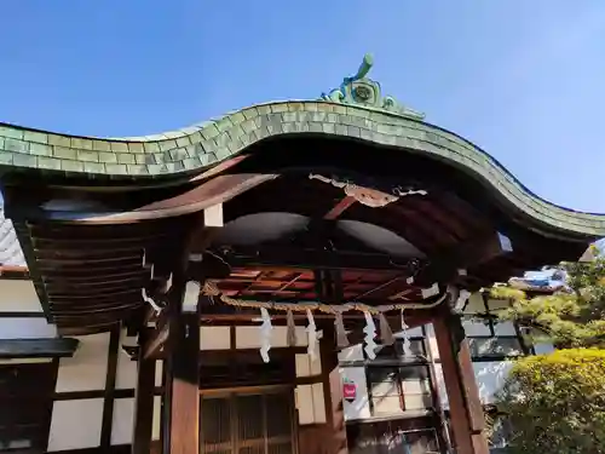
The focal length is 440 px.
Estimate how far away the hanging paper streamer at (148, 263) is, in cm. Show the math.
Opposite edges: (144, 248), (152, 279)
Real size ≈ 27.3 cm
Size in pixels = √((152 - 144)² + (279 - 248)²) = 32 px
Depth = focal length × real size / size in pixels = 440 × 27.3 / 32 = 375.4 cm
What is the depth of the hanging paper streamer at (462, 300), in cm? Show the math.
Opposite edges: (466, 290), (457, 313)
Real size ≈ 29.5 cm
Size in pixels = √((466 - 457)² + (313 - 290)²) = 25 px
Depth = focal length × real size / size in pixels = 440 × 29.5 / 25 = 519.2 cm
